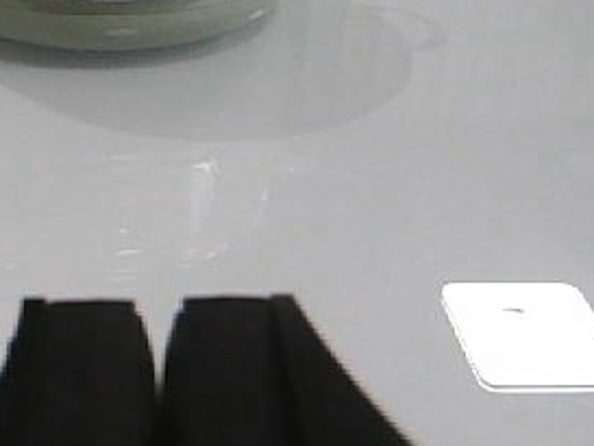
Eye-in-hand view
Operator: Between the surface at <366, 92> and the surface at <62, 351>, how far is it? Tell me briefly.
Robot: Around 51cm.
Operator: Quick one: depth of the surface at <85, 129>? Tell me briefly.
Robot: The surface at <85, 129> sits about 53cm away.
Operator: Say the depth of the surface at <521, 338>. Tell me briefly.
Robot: 43cm from the camera.
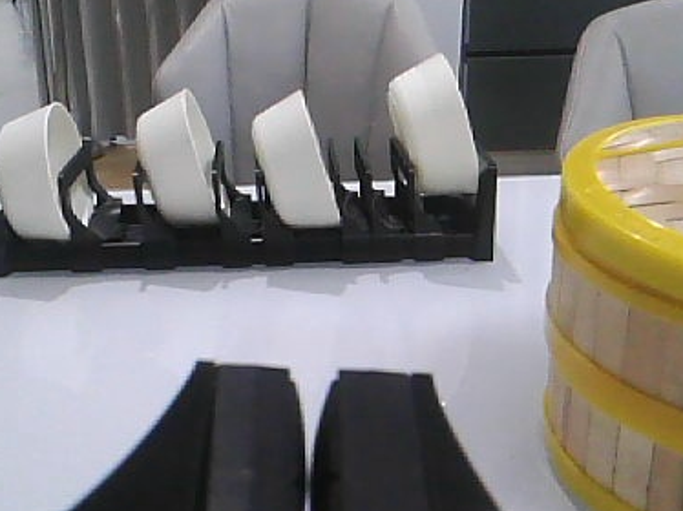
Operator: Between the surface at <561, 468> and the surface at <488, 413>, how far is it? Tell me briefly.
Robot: Around 7cm.
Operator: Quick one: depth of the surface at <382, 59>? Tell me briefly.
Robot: The surface at <382, 59> sits about 146cm away.
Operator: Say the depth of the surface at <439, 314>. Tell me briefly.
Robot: 63cm from the camera.
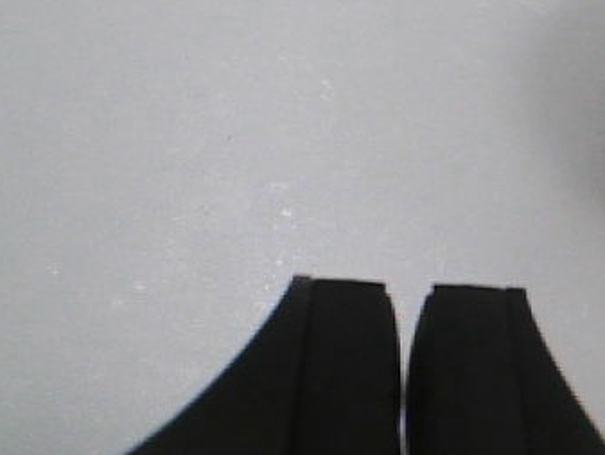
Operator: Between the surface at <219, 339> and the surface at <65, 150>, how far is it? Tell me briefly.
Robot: Around 13cm.
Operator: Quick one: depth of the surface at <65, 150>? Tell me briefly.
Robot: The surface at <65, 150> sits about 42cm away.
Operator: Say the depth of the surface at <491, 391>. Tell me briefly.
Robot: 9cm from the camera.
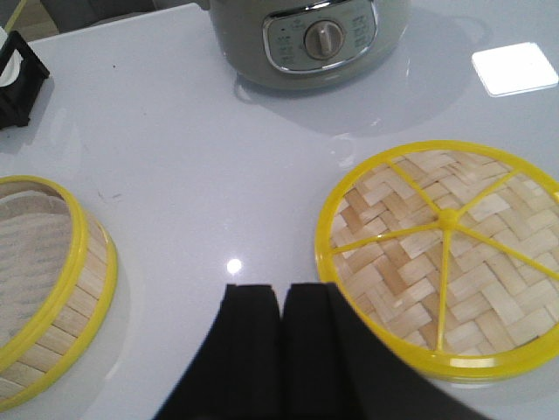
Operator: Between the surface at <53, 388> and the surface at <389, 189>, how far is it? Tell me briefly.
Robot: Around 34cm.
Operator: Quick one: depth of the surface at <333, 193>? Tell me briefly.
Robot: The surface at <333, 193> sits about 41cm away.
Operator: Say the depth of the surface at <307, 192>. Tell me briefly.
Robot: 44cm from the camera.
